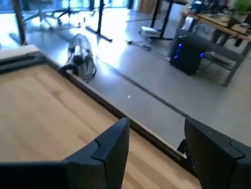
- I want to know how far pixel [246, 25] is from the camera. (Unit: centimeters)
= 272.7
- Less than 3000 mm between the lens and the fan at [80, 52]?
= Yes
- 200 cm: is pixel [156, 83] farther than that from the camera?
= Yes
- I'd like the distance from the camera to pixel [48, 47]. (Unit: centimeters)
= 268.4
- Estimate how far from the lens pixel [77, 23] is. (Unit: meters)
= 3.684
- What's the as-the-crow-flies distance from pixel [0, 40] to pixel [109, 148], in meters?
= 3.130
